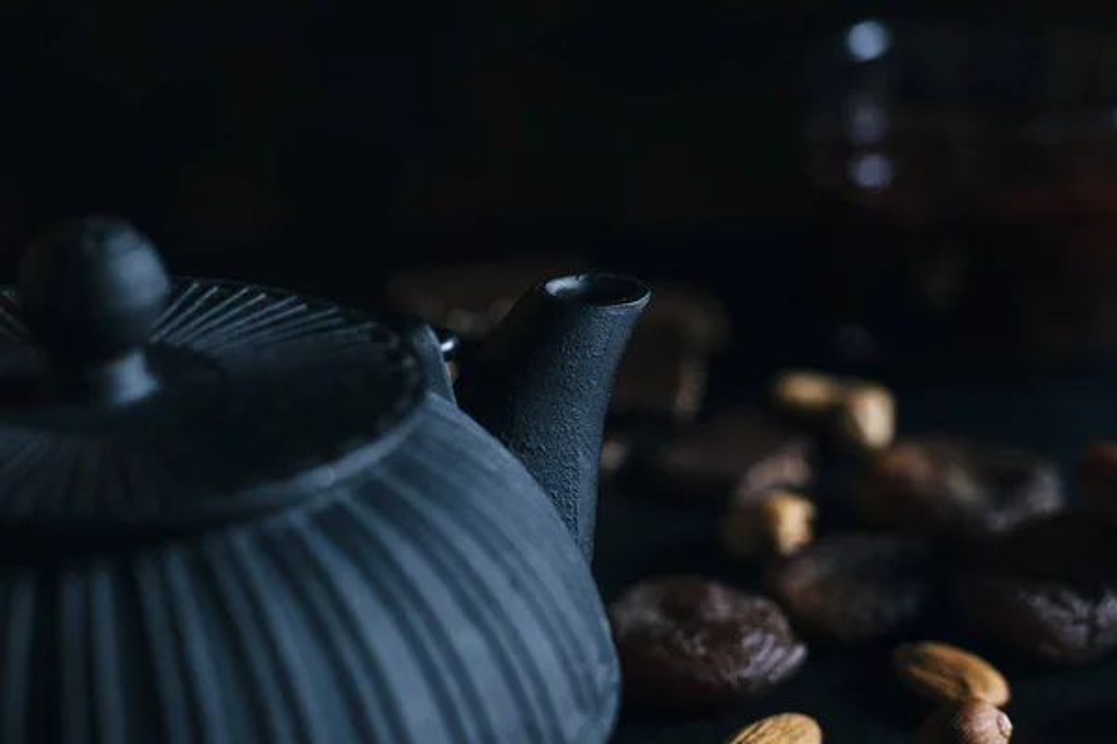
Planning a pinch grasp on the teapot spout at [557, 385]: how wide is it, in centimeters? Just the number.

2.2

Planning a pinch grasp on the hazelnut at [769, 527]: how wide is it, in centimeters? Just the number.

1.2

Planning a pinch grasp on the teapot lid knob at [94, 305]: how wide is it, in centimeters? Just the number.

1.8

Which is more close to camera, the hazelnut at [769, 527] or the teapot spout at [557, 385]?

teapot spout

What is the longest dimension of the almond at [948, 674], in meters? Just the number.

0.021

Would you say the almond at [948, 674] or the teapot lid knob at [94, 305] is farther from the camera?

almond

